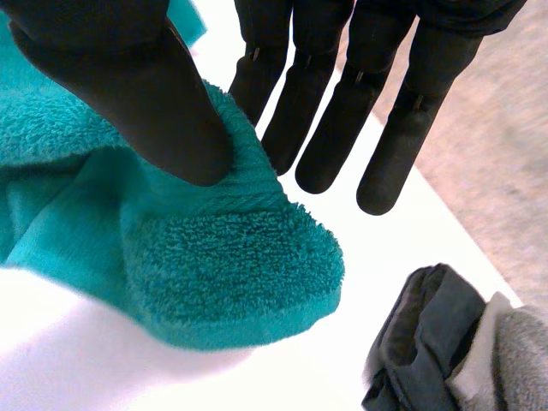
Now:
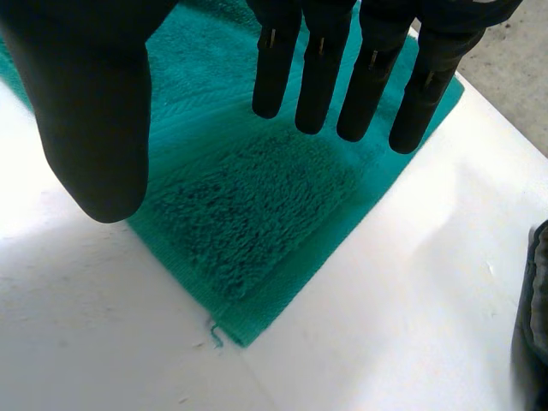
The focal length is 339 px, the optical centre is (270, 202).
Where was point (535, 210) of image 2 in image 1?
[419, 257]
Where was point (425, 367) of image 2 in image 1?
[315, 356]
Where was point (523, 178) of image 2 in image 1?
[419, 232]
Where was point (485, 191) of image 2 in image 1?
[383, 246]
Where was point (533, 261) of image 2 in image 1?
[402, 296]
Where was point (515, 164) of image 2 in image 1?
[416, 221]
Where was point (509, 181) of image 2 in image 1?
[405, 236]
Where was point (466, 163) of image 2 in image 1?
[375, 225]
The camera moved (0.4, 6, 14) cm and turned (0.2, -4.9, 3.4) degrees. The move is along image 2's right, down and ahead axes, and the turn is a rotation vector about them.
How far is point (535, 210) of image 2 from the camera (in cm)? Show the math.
Match in image 1: (419, 257)
Lens distortion: small
With the camera's turn undone = (419, 257) rotated by (-0.2, 4.9, -3.4) degrees = (458, 250)
Parallax in x = 458 - 535 = -77 px
Pixels from centre = 458 - 270 = 188 px
Depth = (focal length * move right - pixels from centre * move ahead) / parallax = (339 * 0.4 - 188 * 14) / (-77) = (135.6 - 2632) / (-77) = -2496.4 / (-77) = 32.4 cm
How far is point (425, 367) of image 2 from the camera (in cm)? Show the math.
Match in image 1: (315, 356)
Lens distortion: small
With the camera's turn undone = (315, 356) rotated by (-0.2, 4.9, -3.4) degrees = (354, 356)
Parallax in x = 354 - 425 = -71 px
Pixels from centre = 354 - 270 = 84 px
Depth = (focal length * move right - pixels from centre * move ahead) / parallax = (339 * 0.4 - 84 * 14) / (-71) = (135.6 - 1176) / (-71) = -1040.4 / (-71) = 14.7 cm
